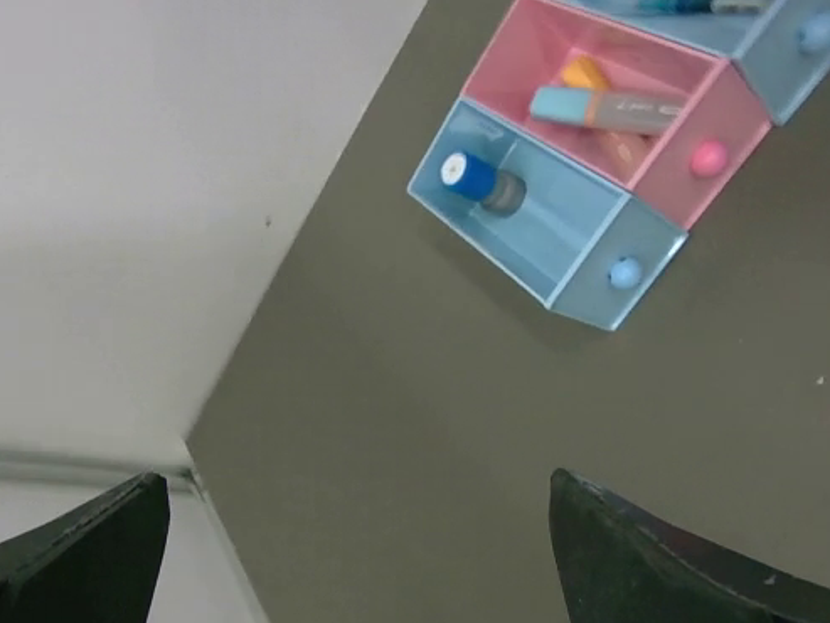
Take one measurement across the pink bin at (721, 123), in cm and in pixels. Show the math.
Physical size ≈ 18.2 cm
Edge pixels: (502, 22), (741, 164)
Apparent size = √((741 − 502)² + (164 − 22)²) = 278 px
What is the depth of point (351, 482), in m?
0.585
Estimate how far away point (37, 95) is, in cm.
51.0
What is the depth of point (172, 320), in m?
0.698
